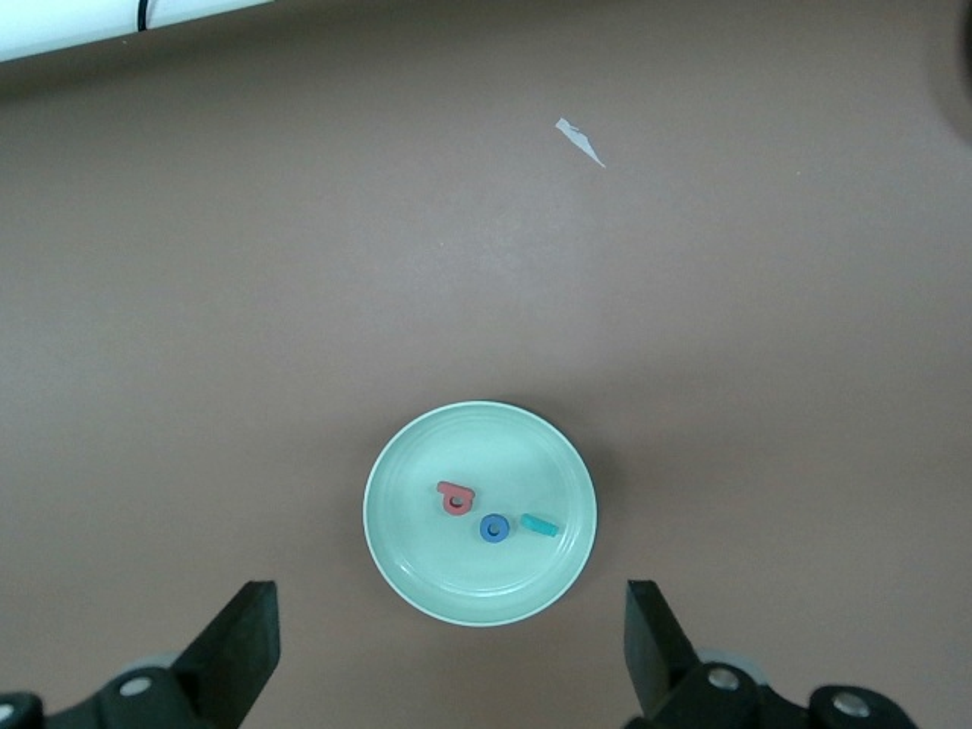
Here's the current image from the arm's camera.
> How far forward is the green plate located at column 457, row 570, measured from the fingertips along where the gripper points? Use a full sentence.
Along the tool axis, the green plate located at column 457, row 570 sits beyond the tool tip by 34.9 cm.
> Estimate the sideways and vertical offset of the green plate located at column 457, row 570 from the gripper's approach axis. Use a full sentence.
The alignment correction needed for the green plate located at column 457, row 570 in the tool frame is 2.0 cm left and 14.7 cm down.
